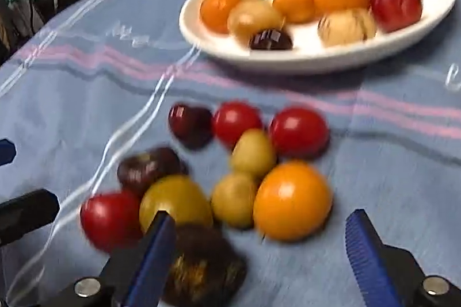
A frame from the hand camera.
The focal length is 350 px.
Would the dark red fruit @ (x=300, y=134) be on the right or left hand side of a person facing the camera head-on?
Answer:
Left.
Reading the photo as a north-up map, which of the dark red fruit @ (x=300, y=134) or the orange @ (x=294, y=199) would you reach first when walking in from its northern edge?
Answer:
The dark red fruit.
